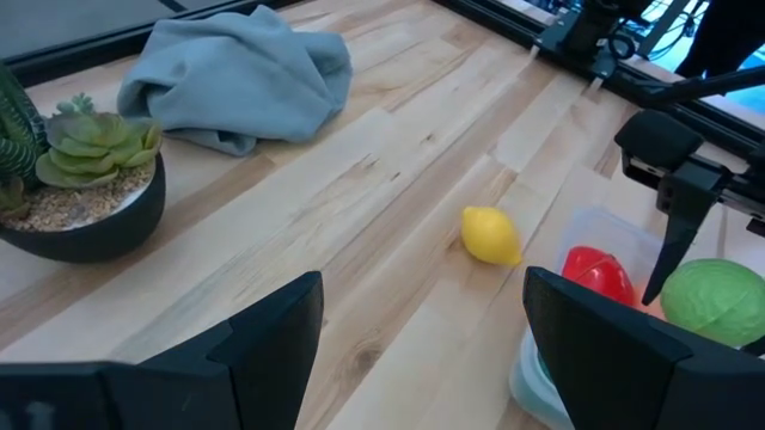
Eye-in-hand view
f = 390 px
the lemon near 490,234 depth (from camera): 315 millimetres
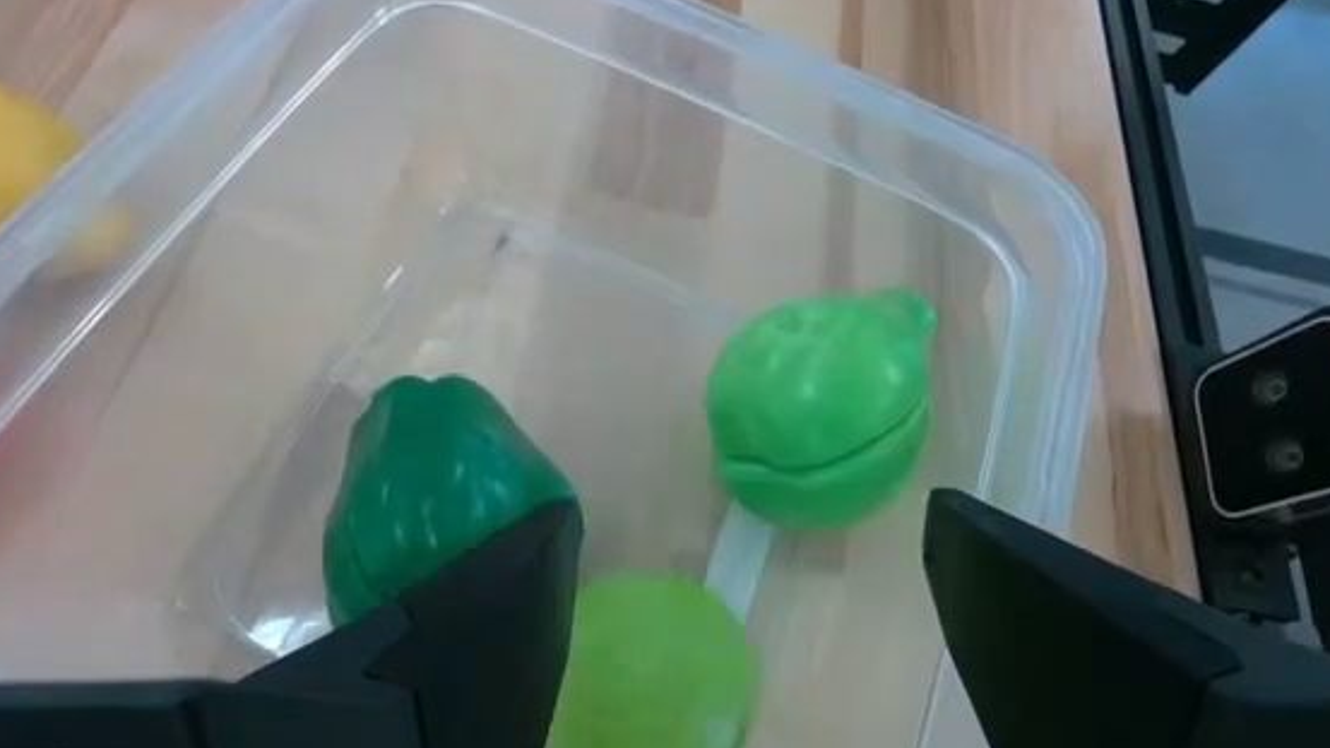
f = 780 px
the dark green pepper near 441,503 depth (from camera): 127 millimetres
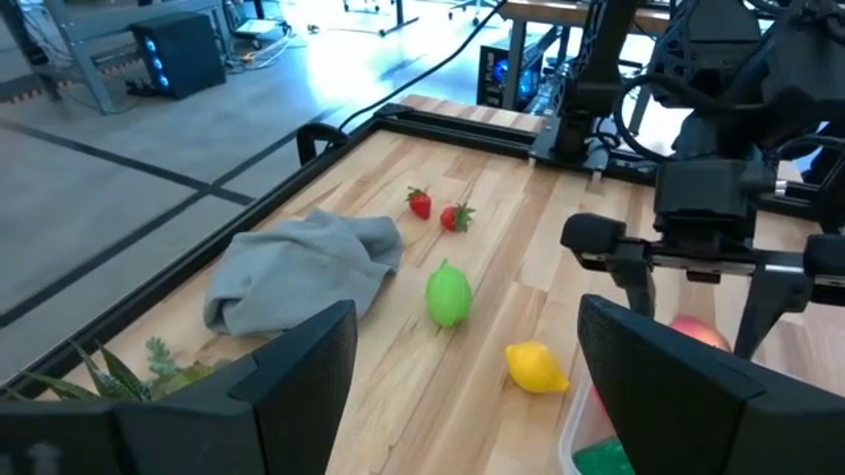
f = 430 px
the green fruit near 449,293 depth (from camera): 442 millimetres
